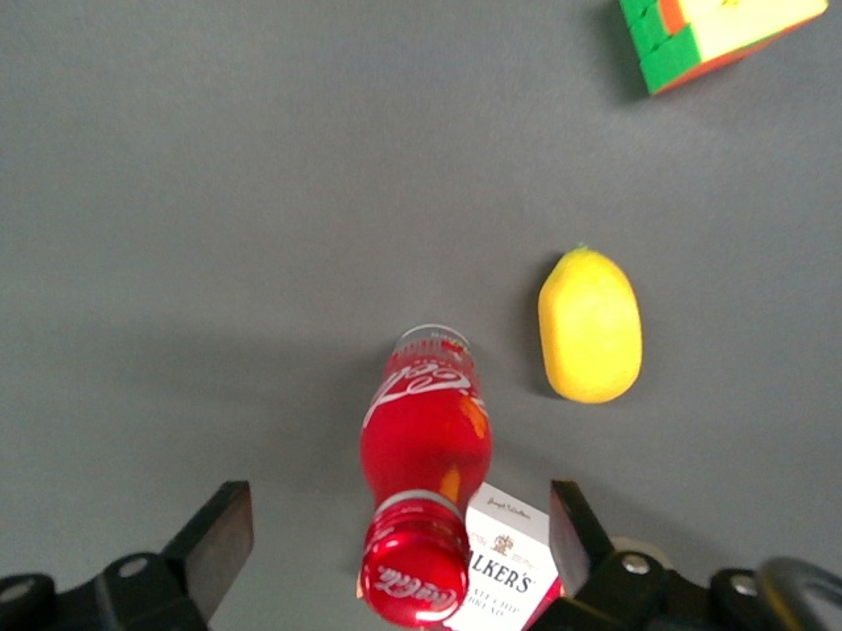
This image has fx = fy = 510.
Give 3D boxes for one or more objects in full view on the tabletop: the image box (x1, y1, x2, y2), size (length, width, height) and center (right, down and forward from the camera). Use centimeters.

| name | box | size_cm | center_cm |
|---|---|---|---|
| yellow lemon | [538, 246, 642, 404] | [8.2, 4.8, 4.1] | [8.9, 0.5, 27.7] |

